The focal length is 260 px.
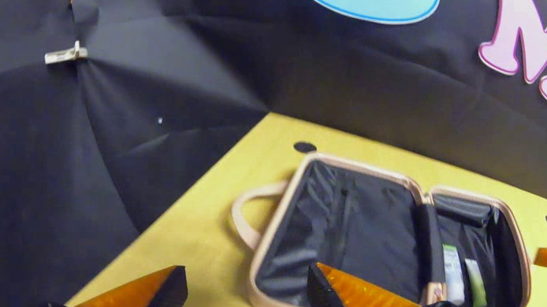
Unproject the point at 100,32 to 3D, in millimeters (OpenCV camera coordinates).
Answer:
(-374, -311, 401)

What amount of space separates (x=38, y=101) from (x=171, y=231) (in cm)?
40.4

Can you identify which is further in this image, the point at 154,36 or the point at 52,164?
the point at 154,36

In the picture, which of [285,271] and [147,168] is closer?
[285,271]

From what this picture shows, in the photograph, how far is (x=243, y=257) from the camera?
32.6 cm

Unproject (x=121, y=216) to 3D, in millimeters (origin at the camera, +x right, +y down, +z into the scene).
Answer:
(-396, 190, 559)

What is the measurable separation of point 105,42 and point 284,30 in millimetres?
403

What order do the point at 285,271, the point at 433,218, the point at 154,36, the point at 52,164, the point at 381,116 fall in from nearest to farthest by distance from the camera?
the point at 285,271
the point at 433,218
the point at 52,164
the point at 154,36
the point at 381,116

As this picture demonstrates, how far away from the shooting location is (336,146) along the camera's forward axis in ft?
2.046

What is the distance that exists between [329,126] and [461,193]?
398 mm

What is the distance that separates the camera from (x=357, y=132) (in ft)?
2.136

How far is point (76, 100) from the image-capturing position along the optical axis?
41.5 centimetres

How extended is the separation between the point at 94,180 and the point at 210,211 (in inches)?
13.51

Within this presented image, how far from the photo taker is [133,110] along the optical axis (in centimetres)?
53.9

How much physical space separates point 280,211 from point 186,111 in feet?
1.458

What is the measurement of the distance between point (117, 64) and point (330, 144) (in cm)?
56.6

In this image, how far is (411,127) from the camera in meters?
0.564

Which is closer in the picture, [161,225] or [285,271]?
[285,271]

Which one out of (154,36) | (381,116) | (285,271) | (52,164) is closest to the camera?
(285,271)

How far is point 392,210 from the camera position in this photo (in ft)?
1.210

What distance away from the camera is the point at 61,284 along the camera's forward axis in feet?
1.378

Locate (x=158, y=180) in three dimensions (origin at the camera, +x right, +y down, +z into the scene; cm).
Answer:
(-30.9, 8.4, 62.7)

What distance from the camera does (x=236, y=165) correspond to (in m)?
0.510
